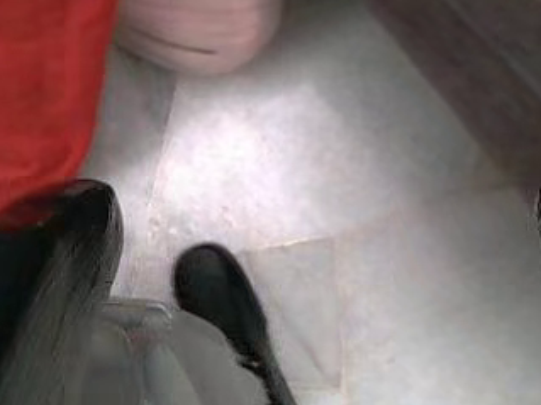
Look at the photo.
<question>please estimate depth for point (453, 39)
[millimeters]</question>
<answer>About 316 mm</answer>
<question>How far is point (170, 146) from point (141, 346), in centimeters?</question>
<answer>About 37.6 cm</answer>
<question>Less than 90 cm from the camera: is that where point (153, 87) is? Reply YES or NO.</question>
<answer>YES</answer>
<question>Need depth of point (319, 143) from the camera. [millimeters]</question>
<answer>About 633 mm</answer>
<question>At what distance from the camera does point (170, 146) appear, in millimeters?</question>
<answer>About 647 mm</answer>
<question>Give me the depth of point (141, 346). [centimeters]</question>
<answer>About 29.2 cm</answer>
